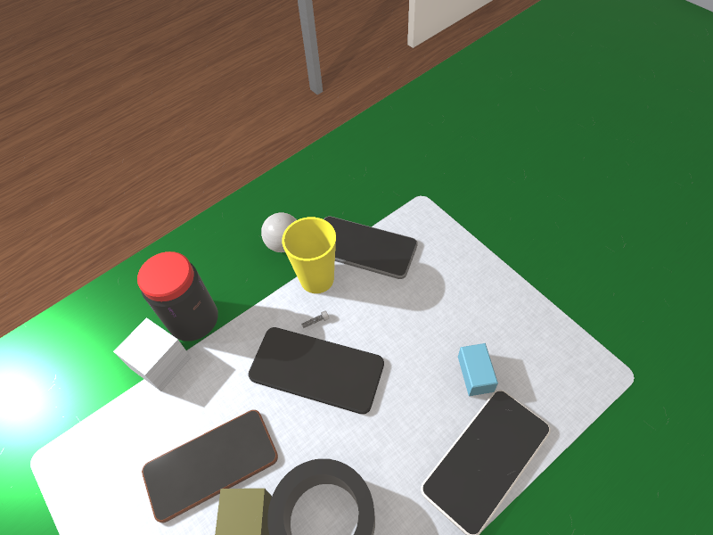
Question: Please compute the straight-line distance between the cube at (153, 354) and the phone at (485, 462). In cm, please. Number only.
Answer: 40.4

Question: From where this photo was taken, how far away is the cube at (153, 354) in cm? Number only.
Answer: 63.7

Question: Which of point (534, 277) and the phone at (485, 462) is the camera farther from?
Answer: point (534, 277)

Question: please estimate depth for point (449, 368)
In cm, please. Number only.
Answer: 66.8

